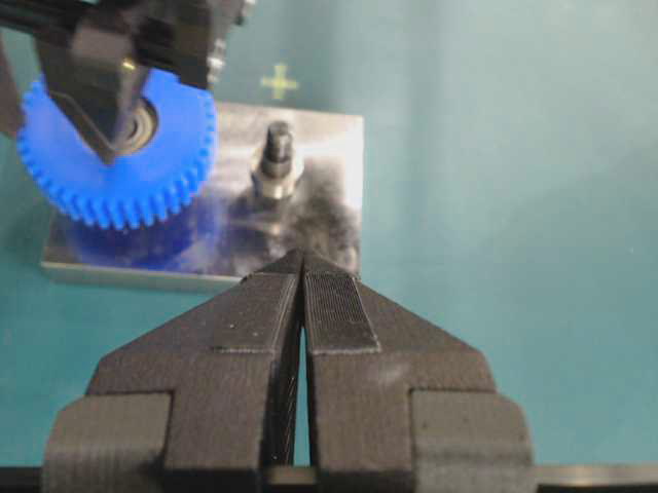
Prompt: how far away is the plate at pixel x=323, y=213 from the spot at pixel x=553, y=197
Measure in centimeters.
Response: 13.6 cm

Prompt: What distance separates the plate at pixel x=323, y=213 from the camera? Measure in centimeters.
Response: 32.5 cm

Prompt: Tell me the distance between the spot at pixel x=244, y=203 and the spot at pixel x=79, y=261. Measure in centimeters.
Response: 8.2 cm

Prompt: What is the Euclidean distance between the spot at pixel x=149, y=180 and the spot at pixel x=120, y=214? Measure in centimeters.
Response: 2.0 cm

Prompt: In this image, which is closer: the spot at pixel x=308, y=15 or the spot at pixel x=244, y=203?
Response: the spot at pixel x=244, y=203

